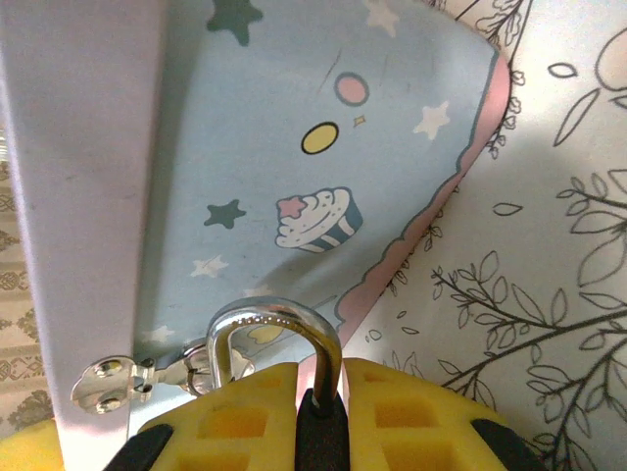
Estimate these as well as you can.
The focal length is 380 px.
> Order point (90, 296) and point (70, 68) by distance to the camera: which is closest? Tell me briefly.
Of point (90, 296) and point (70, 68), the shallower in depth is point (70, 68).
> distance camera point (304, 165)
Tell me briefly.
Point (304, 165) appears at a camera distance of 6.1 cm.
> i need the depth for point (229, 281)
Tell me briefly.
Measured from the camera, point (229, 281) is 7.4 cm away.
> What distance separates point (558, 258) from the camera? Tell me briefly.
Point (558, 258) is at a depth of 6.2 cm.
